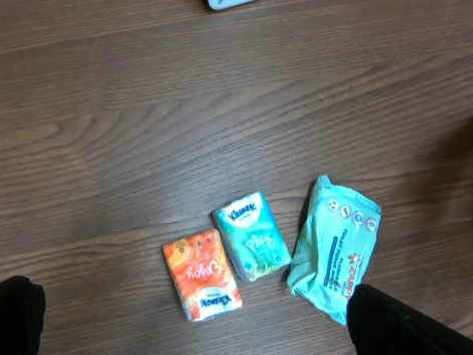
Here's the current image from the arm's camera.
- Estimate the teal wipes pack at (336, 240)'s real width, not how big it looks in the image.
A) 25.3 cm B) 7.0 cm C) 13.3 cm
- B)
